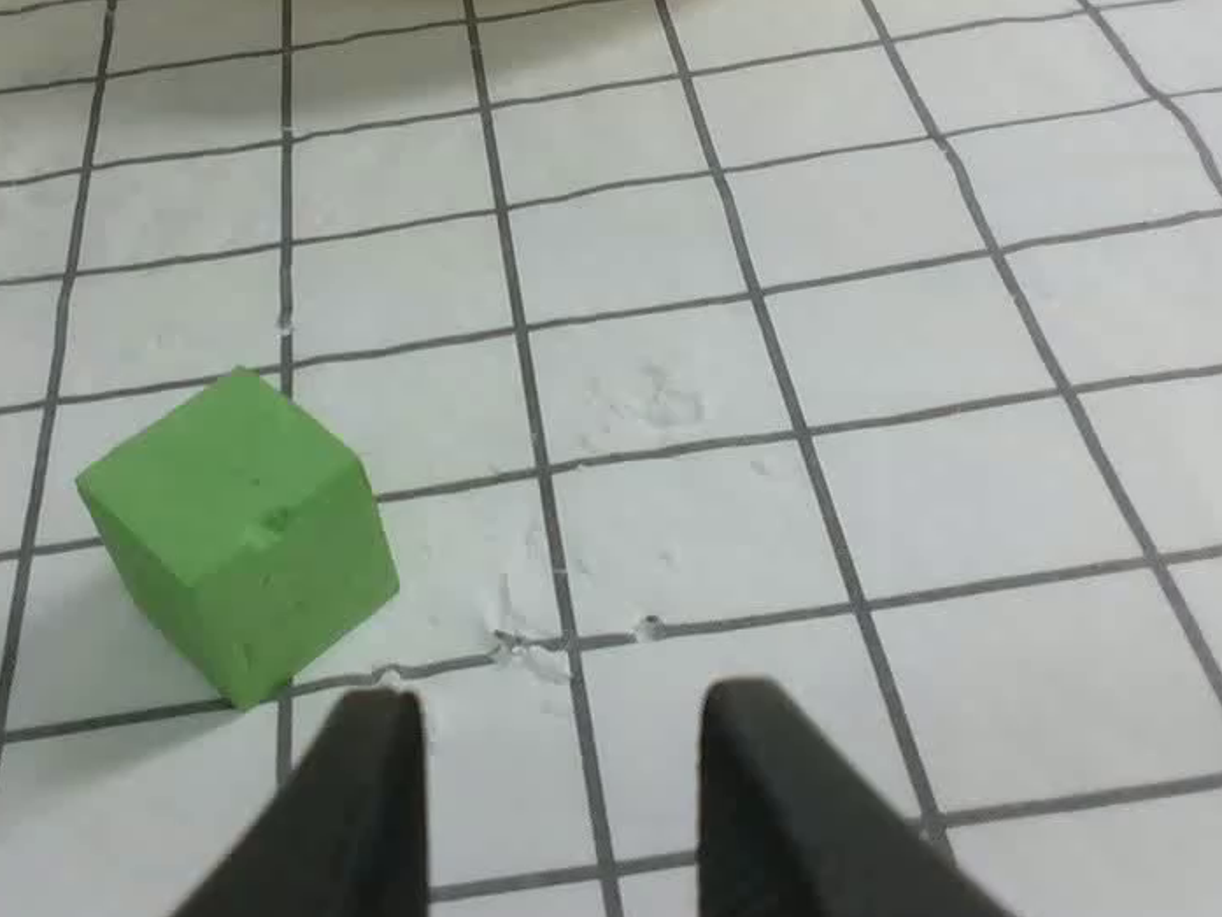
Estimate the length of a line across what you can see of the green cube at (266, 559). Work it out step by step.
Physical span ~ 4.7 cm
Opposite edges: (168, 413), (327, 650)
Span in pixels = sqrt((327 - 168)**2 + (650 - 413)**2) = 285 px
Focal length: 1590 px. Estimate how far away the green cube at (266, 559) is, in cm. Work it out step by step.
Distance from the camera = focal length * physical span / span in pixels = 1590 * 4.7 / 285 = 26.2 cm
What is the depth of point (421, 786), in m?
0.119
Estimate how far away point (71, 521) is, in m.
0.296
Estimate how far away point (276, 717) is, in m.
0.258
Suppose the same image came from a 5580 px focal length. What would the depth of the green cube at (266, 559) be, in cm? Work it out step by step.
Distance from the camera = focal length * physical span / span in pixels = 5580 * 4.7 / 285 = 92.0 cm
